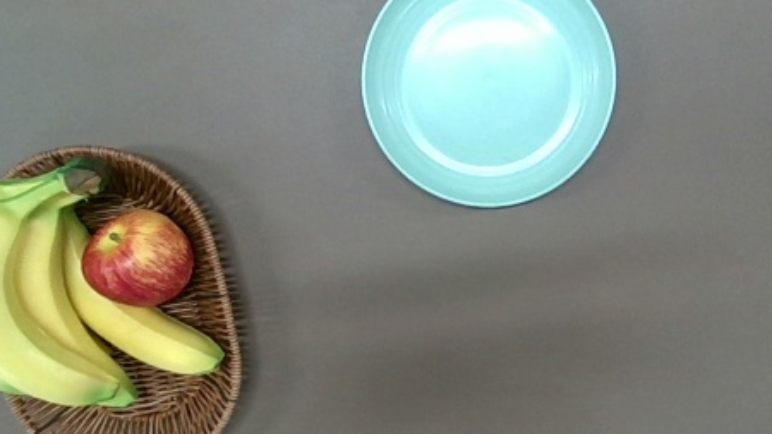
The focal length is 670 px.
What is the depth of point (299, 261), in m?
0.561
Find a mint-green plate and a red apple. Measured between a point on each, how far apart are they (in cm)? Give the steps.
Mint-green plate: pixel (491, 79), depth ≈ 53.2 cm
Red apple: pixel (138, 259), depth ≈ 48.7 cm
Difference in the image plane ≈ 29.8 cm
Depth difference = 53.2 - 48.7 = 4.5 cm
Straight-line distance = √(difference in the image plane² + depth difference²) = √(29.8² + 4.5²) = 30.1 cm
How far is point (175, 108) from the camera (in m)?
0.545
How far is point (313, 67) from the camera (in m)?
0.539
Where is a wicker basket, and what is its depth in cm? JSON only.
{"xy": [155, 422], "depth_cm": 56.6}
